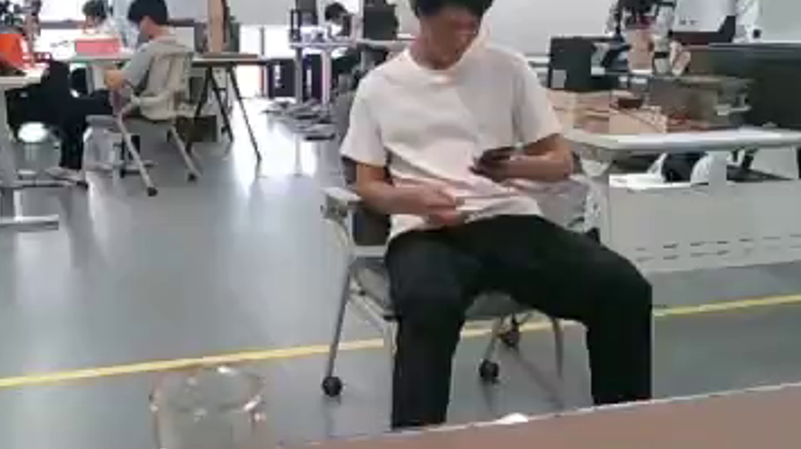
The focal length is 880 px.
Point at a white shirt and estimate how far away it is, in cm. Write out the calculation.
Location: (423, 122)
Edges: (359, 88), (523, 146)
Apparent size = √((523 - 359)² + (146 - 88)²) = 174 px
Real size ≈ 39.5 cm
Distance = focal length · real size / apparent size = 880 · 39.5 / 174 = 199.8 cm
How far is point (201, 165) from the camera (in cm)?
591.5
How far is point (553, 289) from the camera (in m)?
1.875
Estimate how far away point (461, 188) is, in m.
1.968
